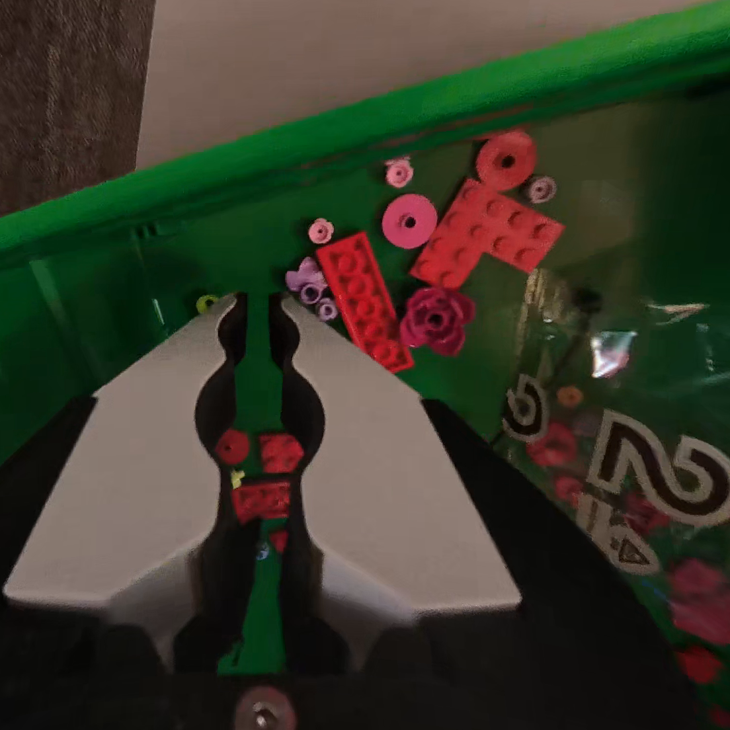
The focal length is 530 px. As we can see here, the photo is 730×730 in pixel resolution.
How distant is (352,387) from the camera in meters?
0.101

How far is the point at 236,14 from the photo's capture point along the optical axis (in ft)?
0.467

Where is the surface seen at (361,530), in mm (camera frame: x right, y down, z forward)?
(-1, 22, 74)

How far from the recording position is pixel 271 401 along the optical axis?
0.626 ft

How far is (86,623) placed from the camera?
0.057 m

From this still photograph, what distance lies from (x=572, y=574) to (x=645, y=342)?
10.6cm

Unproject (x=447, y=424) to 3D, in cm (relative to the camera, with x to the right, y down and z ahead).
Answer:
(1.3, 1.0, 9.5)

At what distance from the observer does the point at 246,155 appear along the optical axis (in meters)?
0.064

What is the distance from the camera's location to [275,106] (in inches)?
6.01

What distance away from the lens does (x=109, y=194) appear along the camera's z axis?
65 mm

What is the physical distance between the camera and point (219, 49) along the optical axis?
0.145 m

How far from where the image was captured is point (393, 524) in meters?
0.076

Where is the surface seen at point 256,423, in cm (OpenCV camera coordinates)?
(-4.2, 2.1, 19.3)
